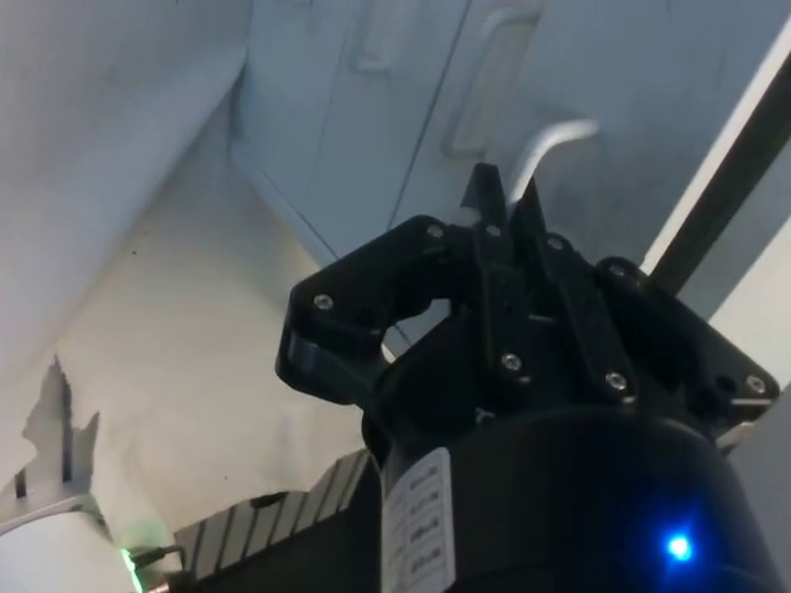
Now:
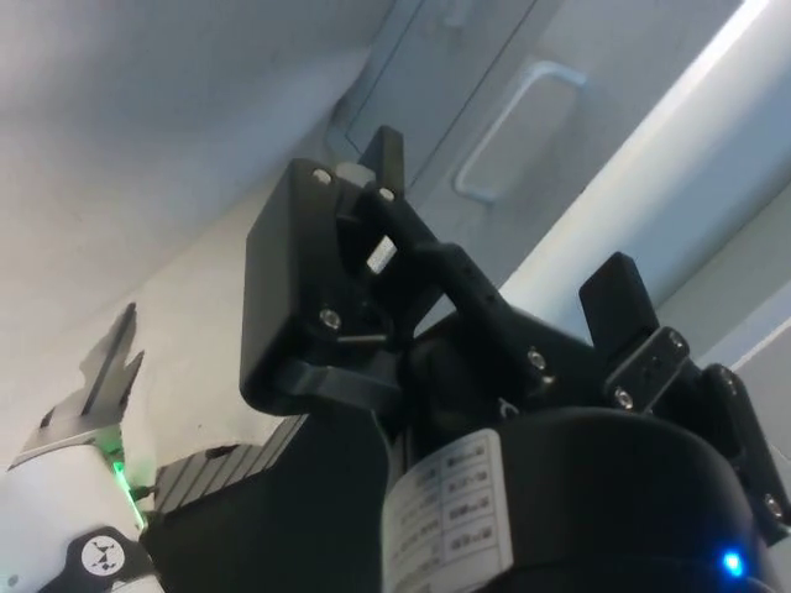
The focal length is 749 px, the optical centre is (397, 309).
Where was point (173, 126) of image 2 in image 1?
[11, 170]
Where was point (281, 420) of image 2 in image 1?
[329, 463]
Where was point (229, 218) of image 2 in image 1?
[143, 260]
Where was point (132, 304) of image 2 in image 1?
[55, 366]
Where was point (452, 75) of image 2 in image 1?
[315, 59]
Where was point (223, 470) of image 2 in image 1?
[281, 518]
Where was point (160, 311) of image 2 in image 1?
[101, 369]
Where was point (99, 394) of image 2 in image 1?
[74, 459]
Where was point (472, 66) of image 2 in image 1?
[330, 43]
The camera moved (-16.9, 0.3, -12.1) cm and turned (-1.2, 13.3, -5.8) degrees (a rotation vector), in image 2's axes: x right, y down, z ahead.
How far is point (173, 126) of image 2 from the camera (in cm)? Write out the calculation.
Match in image 1: (11, 170)
Lens distortion: small
With the camera's turn undone = (11, 170) rotated by (1.2, -13.3, 5.8) degrees = (-226, 74)
Shift in x = -226 - 173 = -399 px
Pixels from centre = -226 - 397 = -623 px
Depth = (focal length × move right - pixels from centre × move ahead) / shift = (749 × (-16.9) - (-623) × (-12.1)) / (-399) = (-12658.1 - 7538.3) / (-399) = -20196.4 / (-399) = 50.6 cm
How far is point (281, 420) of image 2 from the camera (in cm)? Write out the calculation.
Match in image 1: (329, 463)
Lens distortion: small
With the camera's turn undone = (329, 463) rotated by (1.2, -13.3, 5.8) degrees = (132, 437)
Shift in x = 132 - 281 = -149 px
Pixels from centre = 132 - 397 = -265 px
Depth = (focal length × move right - pixels from centre × move ahead) / shift = (749 × (-16.9) - (-265) × (-12.1)) / (-149) = (-12658.1 - 3206.5) / (-149) = -15864.6 / (-149) = 106.5 cm
